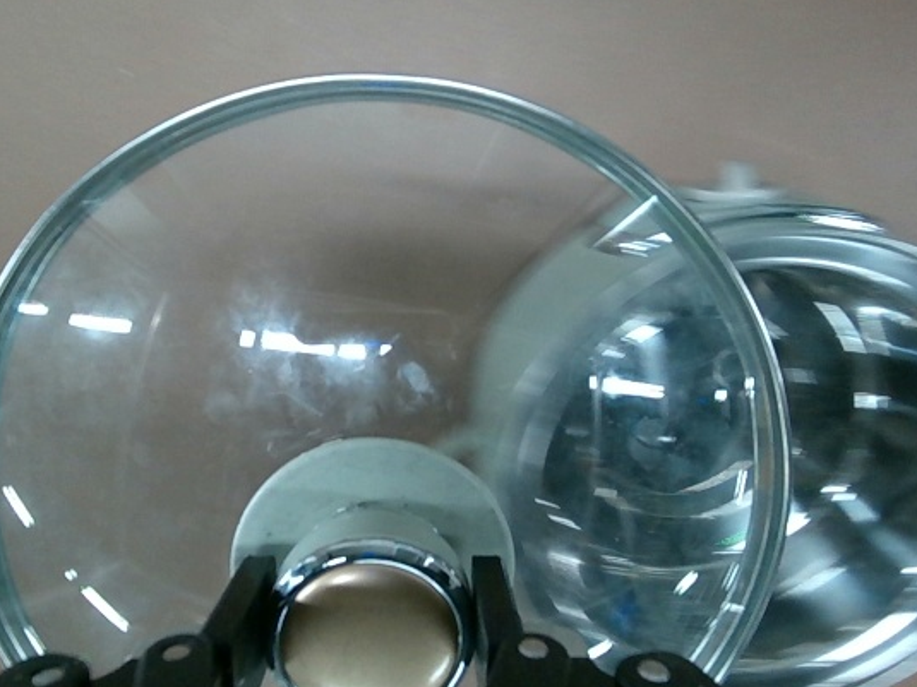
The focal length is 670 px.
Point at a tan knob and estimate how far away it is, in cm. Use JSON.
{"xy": [367, 636], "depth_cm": 13.6}
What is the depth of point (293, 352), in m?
0.265
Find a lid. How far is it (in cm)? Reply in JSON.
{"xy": [345, 302], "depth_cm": 34.7}
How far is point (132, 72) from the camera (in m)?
0.372
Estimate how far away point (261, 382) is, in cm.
26.2
